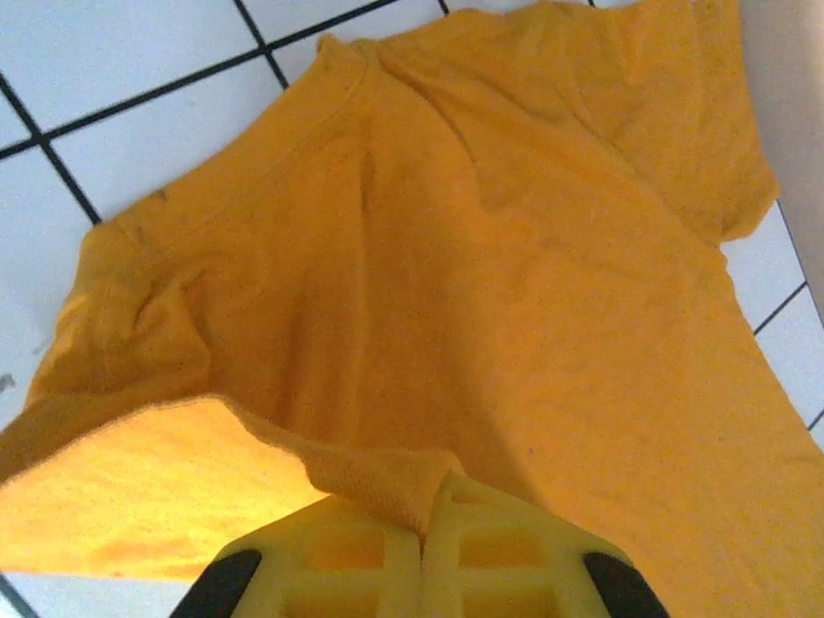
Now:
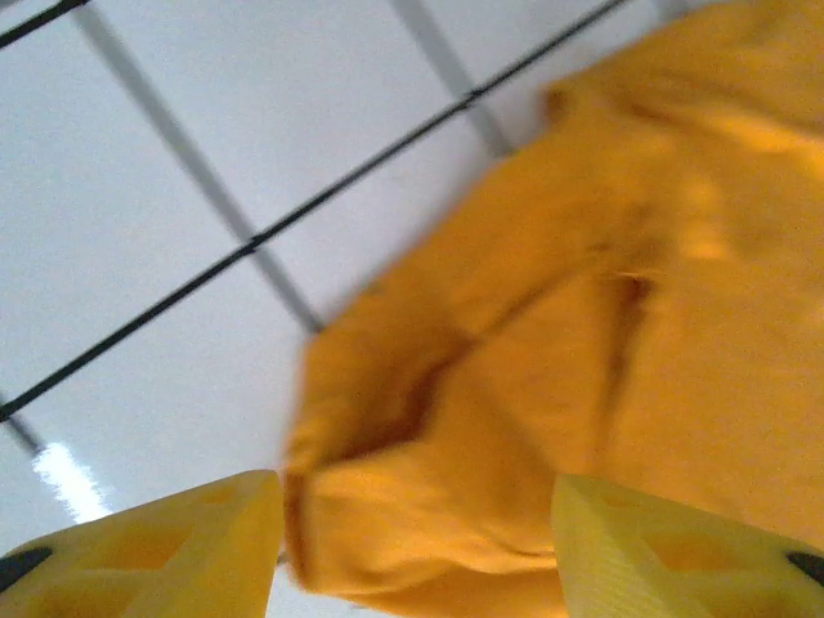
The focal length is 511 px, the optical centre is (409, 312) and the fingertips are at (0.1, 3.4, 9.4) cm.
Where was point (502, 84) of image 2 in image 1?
[300, 42]
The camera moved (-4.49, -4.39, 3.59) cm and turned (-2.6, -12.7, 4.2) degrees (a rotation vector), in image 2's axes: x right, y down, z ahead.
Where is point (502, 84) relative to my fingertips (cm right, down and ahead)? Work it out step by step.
Same point in image 1: (300, 42)
Lens distortion: small
Corrected for the turn = (300, 42) rotated by (2.6, 12.7, -4.2) degrees = (393, 24)
Shift in x = 393 - 502 = -109 px
Pixels from centre = 393 - 409 = -16 px
Depth = (focal length * move right - pixels from centre * move ahead) / shift = (511 * (-4.49) - (-16) * 3.59) / (-109) = (-2294.39 - (-57.44)) / (-109) = -2236.95 / (-109) = 20.5 cm
Right of the camera = (x - centre x) * depth / focal length = (502 - 409) * 20.5 / 511 = 3.7 cm
Down from the camera = (y - centre y) * depth / focal length = (84 - 312) * 20.5 / 511 = -9.1 cm
From the fingertips = (right, down, depth) - fingertips = (3.7, -9.1, 20.5) - (0.1, 3.4, 9.4) = (3.6, -12.5, 11.1) cm
Is that point where the fingertips would close? no
